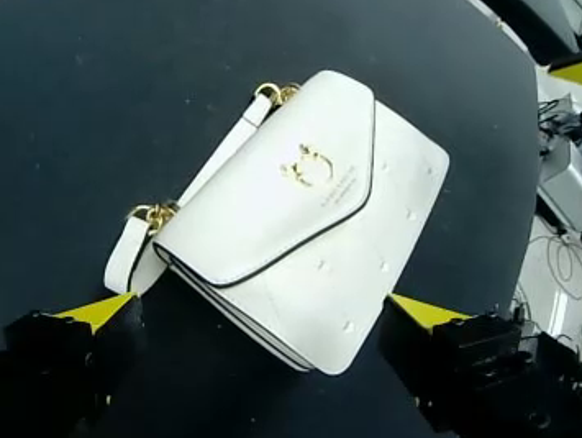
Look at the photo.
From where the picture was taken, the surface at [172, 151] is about 10.4 in away.
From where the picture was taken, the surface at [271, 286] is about 8.0 in away.
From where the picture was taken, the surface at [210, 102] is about 11.4 in away.
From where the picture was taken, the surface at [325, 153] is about 9.5 in away.
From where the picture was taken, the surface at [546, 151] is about 57.3 in away.
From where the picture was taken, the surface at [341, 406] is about 9.3 in away.
